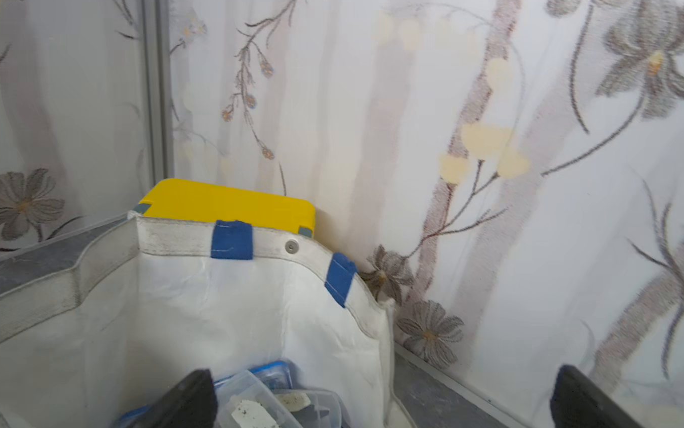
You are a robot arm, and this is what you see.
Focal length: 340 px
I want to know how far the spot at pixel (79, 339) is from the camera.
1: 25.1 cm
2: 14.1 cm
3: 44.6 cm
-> 1
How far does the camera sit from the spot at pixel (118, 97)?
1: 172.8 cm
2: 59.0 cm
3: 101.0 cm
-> 2
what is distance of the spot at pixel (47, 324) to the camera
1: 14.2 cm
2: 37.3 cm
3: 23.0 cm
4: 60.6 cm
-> 3
